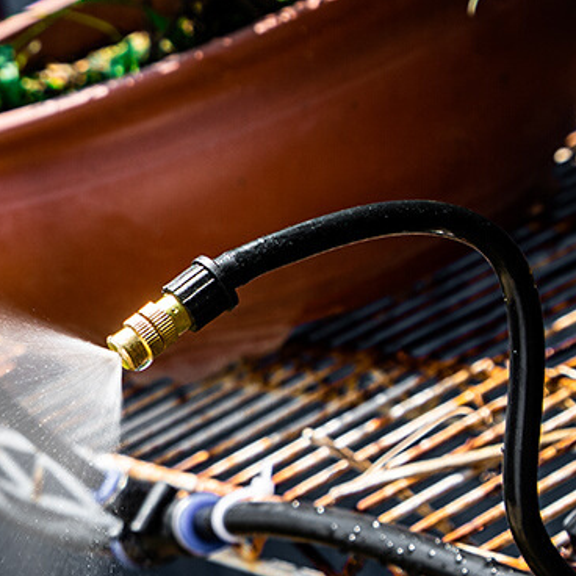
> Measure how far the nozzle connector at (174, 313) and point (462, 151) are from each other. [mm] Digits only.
340
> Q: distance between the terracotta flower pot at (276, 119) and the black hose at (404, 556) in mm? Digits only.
239
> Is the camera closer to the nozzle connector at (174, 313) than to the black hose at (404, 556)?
yes
